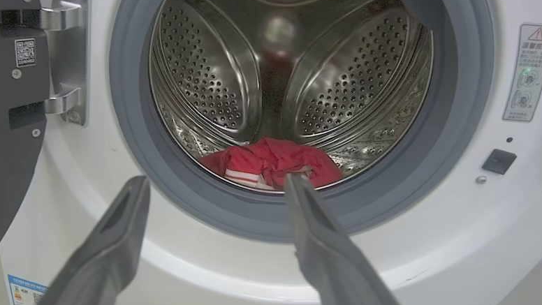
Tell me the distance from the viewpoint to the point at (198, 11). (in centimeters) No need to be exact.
64 cm.
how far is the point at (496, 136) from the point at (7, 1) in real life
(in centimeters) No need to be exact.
41 cm.
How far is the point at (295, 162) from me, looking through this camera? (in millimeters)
537 mm.
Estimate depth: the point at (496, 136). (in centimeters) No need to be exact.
33 cm.
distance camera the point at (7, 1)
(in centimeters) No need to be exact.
21 cm.
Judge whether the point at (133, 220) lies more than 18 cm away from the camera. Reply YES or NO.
NO.
